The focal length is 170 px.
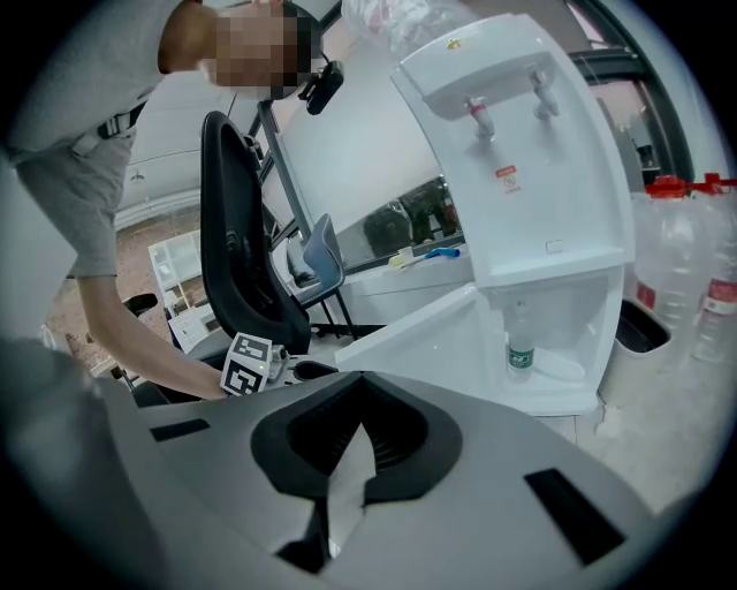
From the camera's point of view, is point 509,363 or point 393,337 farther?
point 509,363

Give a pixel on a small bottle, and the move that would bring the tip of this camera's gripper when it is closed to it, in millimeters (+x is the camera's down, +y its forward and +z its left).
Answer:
(521, 352), offset (93, 206, -364)

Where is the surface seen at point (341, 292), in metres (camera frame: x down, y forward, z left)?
(0.018, 1.132, 0.168)

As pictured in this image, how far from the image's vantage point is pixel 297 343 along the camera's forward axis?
0.44m

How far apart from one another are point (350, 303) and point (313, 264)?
1.188 ft

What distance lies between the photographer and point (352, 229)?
4.527 feet

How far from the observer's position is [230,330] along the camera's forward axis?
30.1cm

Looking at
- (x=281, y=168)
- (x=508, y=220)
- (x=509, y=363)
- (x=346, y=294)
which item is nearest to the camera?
(x=508, y=220)

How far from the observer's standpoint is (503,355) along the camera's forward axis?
0.35 m

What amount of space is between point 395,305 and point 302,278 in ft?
5.76

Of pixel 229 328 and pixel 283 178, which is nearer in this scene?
pixel 229 328

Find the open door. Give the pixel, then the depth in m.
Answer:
(426, 335), 0.281 m

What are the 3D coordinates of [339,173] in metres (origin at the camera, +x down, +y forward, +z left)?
(-0.886, 1.176, 0.212)

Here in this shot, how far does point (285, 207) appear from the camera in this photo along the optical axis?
1804 millimetres

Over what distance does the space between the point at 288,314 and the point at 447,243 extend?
2.764 ft

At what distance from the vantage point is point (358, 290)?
3.373 ft

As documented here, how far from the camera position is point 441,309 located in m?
0.28

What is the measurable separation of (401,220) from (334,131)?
85.8 cm

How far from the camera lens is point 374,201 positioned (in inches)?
44.02
